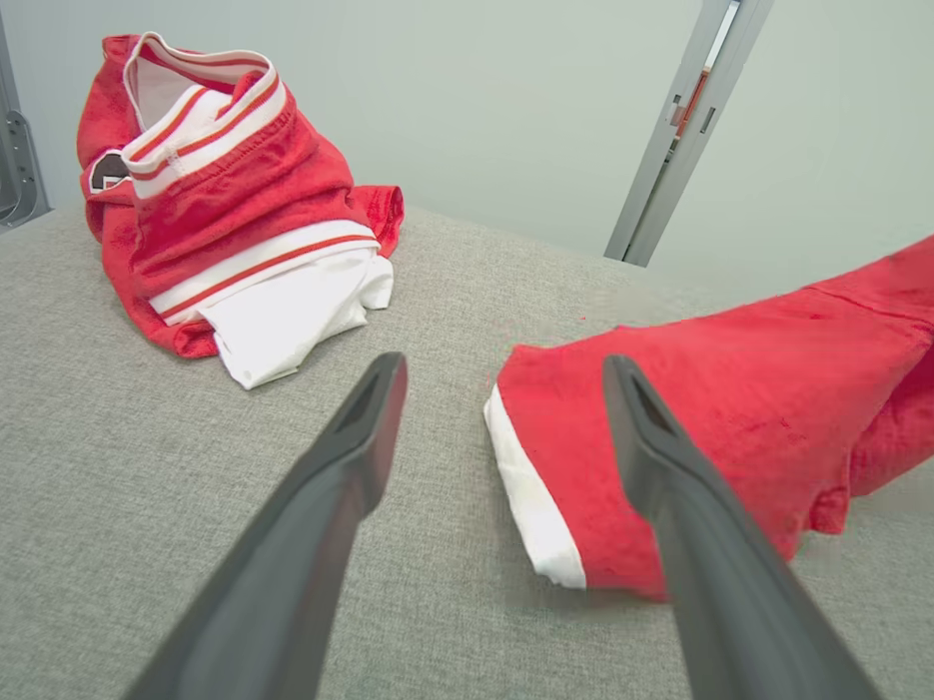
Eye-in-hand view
is the garment at (230, 216) thinner than 2 inches across
Return a boolean. false
In this picture, how far from the camera is the garment at (230, 216), in inches? Reply in plain English. Roughly 9.3 inches.
